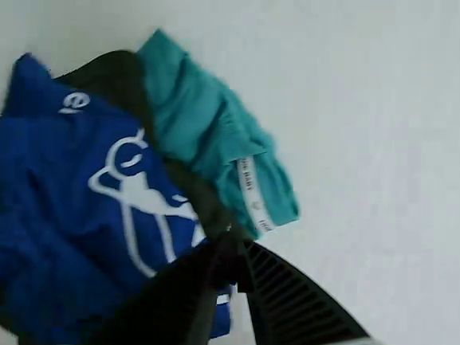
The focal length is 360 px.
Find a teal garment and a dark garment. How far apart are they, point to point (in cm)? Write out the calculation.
Teal garment: pixel (204, 127), depth ≈ 23.5 cm
Dark garment: pixel (112, 76), depth ≈ 23.4 cm
Offset across the image ≈ 6.7 cm
Depth offset = 23.5 − 23.4 = 0.1 cm
Distance = √(offset across the image² + depth offset²) = √(6.7² + 0.1²) = 6.7 cm
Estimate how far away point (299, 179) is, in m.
0.250
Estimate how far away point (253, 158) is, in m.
0.233
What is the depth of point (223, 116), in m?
0.231
